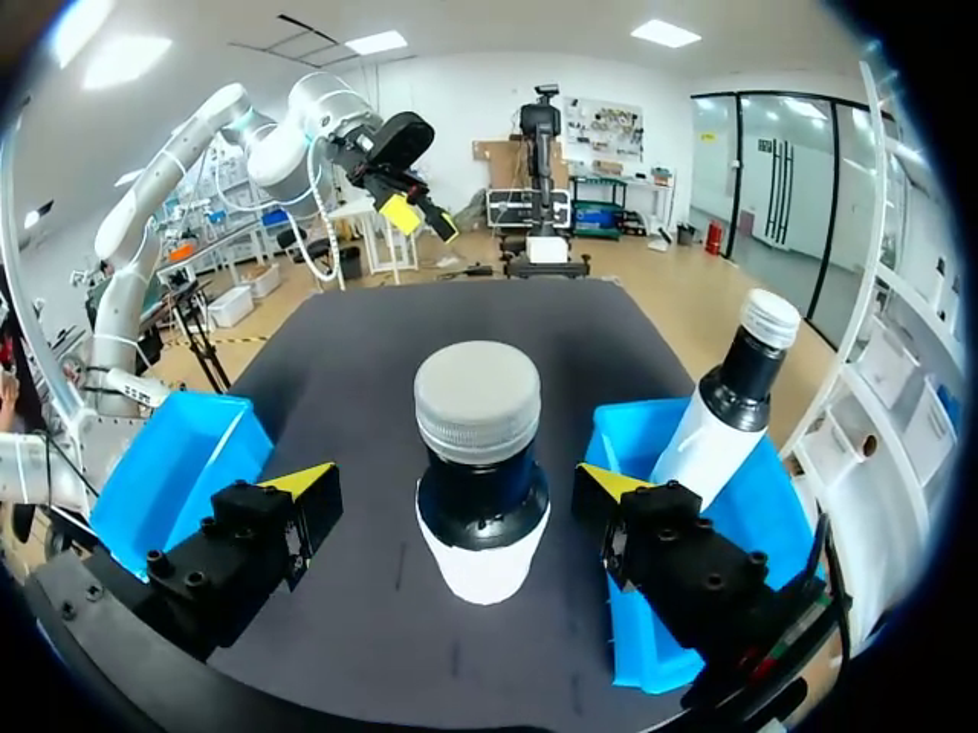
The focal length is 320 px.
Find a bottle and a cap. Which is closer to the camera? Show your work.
Bottle: at (728, 413), depth: about 15.1 cm
Cap: at (477, 388), depth: about 9.5 cm
Comparison: 9.5 < 15.1
Closer: cap
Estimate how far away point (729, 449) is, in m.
0.155
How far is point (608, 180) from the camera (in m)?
3.339
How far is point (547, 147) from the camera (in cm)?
193.6
